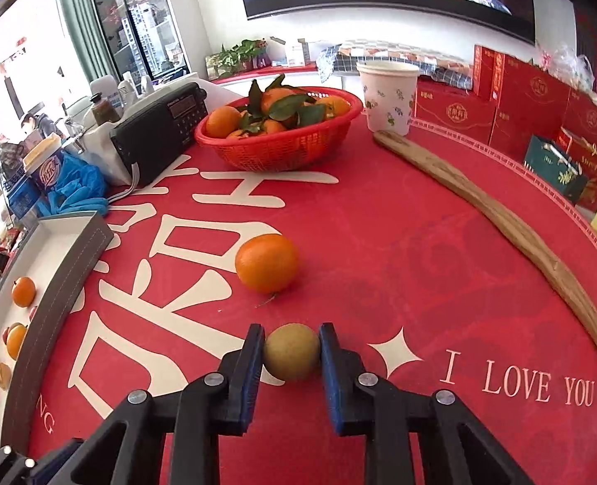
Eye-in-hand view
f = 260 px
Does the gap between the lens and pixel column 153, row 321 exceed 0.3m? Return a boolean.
False
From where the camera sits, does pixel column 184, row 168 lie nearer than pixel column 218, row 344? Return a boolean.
False
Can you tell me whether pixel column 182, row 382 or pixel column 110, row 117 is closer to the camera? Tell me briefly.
pixel column 182, row 382
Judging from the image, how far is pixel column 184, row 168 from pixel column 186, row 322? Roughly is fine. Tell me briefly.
~0.21m
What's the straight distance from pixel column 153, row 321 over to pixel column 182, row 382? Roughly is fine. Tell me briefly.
Straight line: 0.05m.
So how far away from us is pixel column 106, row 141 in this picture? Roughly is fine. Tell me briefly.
Around 0.23m.
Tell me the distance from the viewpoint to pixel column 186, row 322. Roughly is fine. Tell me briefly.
Pixel column 186, row 322 sits about 0.14m away.
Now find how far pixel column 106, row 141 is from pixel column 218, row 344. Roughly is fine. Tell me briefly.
Roughly 0.28m in a straight line.
